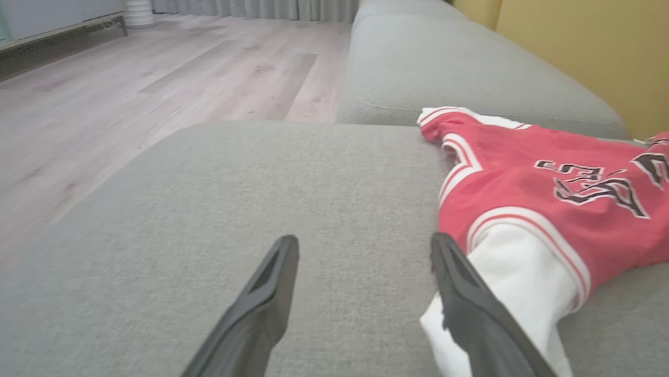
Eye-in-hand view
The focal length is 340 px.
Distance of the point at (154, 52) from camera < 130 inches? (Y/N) Y
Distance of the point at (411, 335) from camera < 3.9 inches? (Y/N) N
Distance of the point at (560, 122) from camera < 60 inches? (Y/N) Y
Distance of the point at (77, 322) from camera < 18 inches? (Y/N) Y
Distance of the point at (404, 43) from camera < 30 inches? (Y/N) N
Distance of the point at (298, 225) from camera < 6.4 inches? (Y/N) N
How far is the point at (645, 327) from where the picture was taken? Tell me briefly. That's 7.1 inches.
